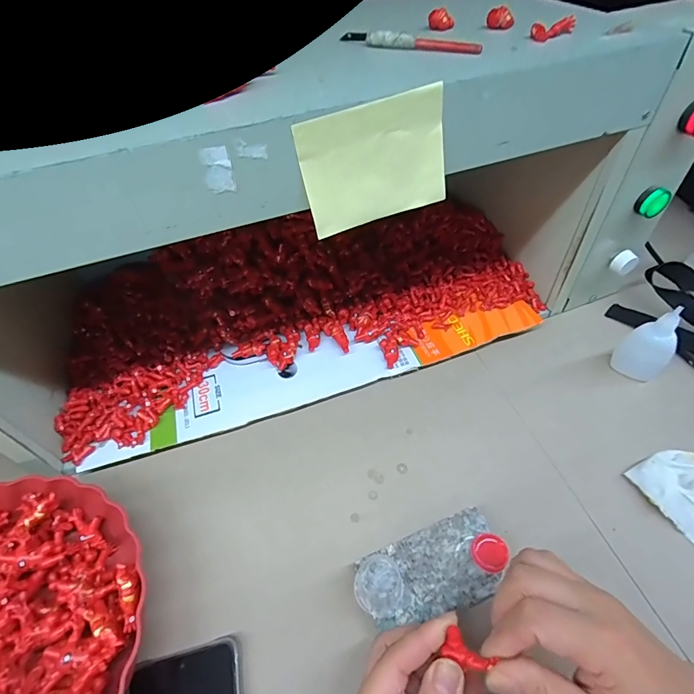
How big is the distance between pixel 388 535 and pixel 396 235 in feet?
1.271

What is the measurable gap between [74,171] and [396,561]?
1.097 feet

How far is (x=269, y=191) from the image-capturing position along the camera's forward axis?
10.26 inches

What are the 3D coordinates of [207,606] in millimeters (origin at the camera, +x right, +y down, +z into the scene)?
(-109, 203, 316)

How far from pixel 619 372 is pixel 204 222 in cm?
43.8

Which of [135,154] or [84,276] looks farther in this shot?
[84,276]

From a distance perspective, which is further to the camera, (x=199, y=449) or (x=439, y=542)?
(x=199, y=449)

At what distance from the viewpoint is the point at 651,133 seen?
33.1 centimetres

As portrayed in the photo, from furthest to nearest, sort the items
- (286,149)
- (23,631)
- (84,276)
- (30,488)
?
(84,276)
(30,488)
(23,631)
(286,149)

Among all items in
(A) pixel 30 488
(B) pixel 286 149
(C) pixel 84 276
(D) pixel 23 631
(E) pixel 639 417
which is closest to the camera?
(B) pixel 286 149

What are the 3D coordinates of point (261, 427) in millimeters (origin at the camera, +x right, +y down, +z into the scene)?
(-86, 81, 404)

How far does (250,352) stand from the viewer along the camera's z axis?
1.504 ft

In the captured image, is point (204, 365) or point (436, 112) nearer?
point (436, 112)

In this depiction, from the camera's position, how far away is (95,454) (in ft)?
1.294

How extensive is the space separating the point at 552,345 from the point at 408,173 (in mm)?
287

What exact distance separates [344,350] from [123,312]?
28.7 cm

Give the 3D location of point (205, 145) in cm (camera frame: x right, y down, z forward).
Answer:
(-8.0, -11.4, 22.9)

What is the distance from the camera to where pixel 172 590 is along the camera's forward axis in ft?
1.054

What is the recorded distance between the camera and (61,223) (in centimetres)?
23.5

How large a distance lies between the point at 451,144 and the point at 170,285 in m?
0.407

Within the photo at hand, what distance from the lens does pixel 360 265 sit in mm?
527

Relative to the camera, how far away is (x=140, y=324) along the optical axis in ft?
1.617

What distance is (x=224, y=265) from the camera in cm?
52.1
